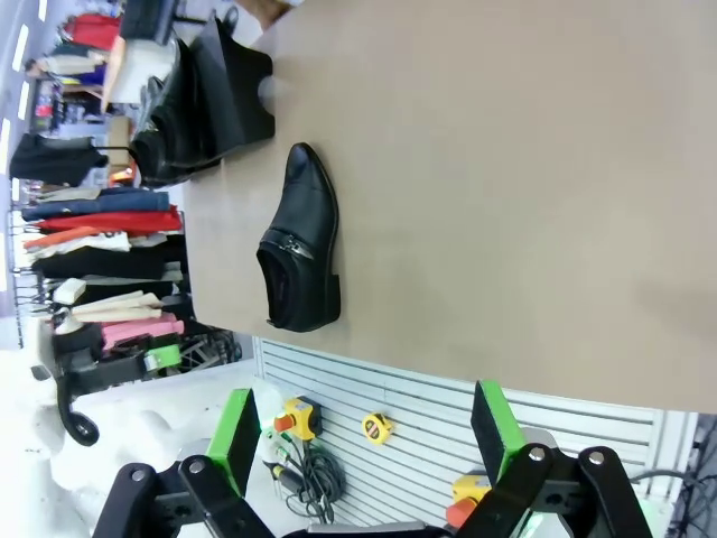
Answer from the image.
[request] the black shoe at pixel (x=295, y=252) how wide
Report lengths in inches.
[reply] 4.1
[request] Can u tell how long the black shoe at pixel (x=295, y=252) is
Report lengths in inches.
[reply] 10.8
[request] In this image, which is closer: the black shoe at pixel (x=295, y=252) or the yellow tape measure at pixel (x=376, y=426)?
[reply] black shoe
